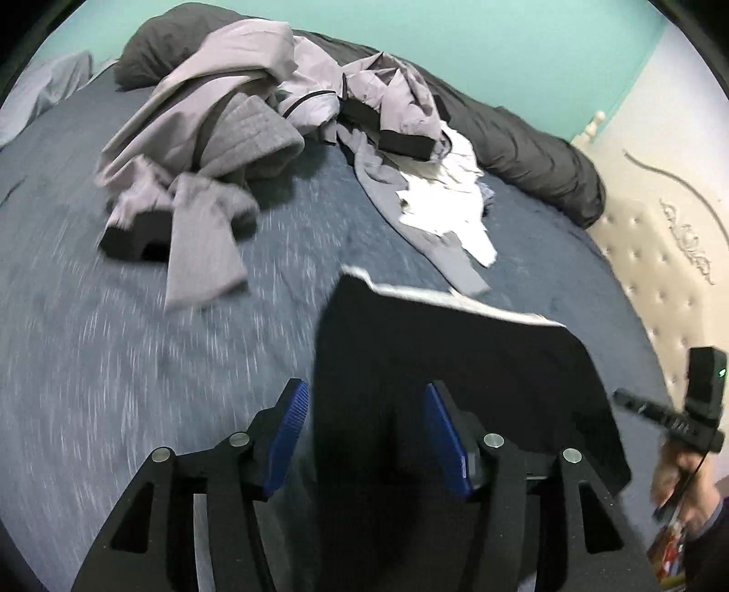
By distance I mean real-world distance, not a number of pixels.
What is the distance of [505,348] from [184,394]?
1.016ft

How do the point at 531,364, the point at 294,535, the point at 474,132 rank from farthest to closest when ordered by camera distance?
the point at 474,132 → the point at 531,364 → the point at 294,535

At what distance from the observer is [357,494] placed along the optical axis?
15.1cm

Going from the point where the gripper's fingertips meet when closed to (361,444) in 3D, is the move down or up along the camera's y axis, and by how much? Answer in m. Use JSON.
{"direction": "down", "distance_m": 0.055}

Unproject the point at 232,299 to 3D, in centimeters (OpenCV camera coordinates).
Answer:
(-10.4, -0.8, 20.1)

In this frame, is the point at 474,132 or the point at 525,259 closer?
the point at 525,259

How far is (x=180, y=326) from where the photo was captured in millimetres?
167

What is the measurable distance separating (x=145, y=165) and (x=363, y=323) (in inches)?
9.43

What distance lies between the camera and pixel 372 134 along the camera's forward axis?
16.94 inches

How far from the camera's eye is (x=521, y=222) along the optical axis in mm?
626

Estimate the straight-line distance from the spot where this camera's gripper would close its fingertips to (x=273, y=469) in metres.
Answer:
0.071

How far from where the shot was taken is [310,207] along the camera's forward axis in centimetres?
30.5

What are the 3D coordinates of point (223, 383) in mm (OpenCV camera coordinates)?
(-92, 48, 161)

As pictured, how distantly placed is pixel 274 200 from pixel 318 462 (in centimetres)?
26.6

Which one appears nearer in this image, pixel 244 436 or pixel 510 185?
pixel 244 436

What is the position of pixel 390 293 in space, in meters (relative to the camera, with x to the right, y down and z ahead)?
(0.023, -0.015, 0.258)

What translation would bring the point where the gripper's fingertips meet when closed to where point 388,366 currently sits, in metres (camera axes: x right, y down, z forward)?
(0.017, 0.009, 0.083)

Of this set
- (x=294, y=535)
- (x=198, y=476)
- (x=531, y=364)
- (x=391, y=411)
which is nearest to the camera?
(x=198, y=476)

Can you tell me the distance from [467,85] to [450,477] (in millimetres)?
1184

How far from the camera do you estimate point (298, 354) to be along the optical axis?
200mm

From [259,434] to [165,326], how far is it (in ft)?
0.466

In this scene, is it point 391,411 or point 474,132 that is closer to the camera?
point 391,411

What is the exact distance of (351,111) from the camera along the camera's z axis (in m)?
0.421

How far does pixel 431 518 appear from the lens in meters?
0.155

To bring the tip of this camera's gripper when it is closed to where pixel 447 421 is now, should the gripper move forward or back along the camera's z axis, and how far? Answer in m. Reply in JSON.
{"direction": "back", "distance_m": 0.046}

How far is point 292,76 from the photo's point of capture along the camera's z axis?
11.47 inches

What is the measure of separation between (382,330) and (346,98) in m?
0.448
